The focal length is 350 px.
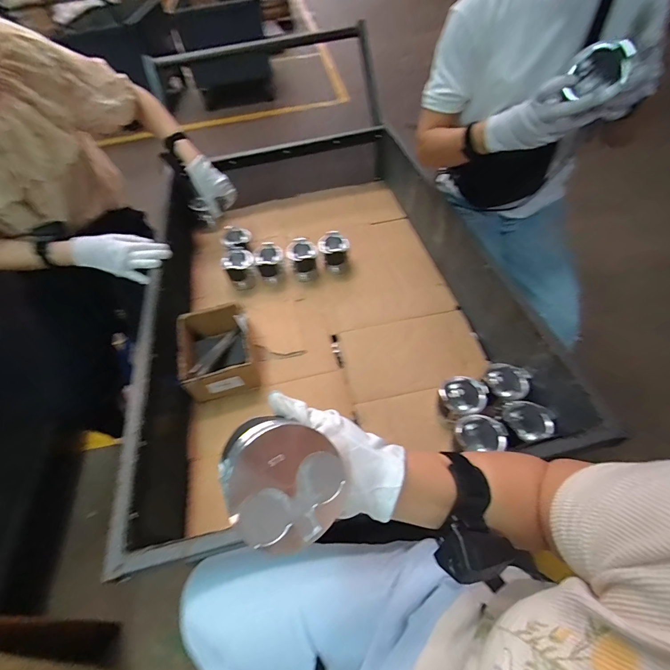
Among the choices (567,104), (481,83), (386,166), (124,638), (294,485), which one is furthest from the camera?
(386,166)

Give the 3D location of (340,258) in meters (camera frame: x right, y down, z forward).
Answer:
(0.015, -0.220, 1.015)

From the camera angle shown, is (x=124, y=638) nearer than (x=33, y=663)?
No

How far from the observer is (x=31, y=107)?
0.71 metres

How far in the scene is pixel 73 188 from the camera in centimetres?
81.5

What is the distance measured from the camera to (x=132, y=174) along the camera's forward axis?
1.01m

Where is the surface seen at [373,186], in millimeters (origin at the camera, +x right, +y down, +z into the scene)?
(141, -544, 1285)

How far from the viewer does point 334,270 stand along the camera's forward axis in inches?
41.04

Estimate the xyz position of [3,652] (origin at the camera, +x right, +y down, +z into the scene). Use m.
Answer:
(-0.607, 0.582, 0.645)

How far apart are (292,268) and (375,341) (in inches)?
13.86

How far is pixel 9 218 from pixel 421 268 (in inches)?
39.26

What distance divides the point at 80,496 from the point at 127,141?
1082 mm

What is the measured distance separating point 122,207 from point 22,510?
87.6cm

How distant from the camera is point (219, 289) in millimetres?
1014

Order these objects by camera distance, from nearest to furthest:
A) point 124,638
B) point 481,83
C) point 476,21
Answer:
point 476,21, point 481,83, point 124,638

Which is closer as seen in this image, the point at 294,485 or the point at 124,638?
the point at 294,485

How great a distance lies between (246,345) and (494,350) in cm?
58.9

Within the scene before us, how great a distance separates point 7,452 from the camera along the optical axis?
3.078 feet

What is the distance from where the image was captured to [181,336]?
822mm

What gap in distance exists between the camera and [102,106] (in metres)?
0.81

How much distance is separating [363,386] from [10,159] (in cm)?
88.0

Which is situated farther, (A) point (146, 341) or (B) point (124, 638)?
(B) point (124, 638)

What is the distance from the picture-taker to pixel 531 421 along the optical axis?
0.67 meters
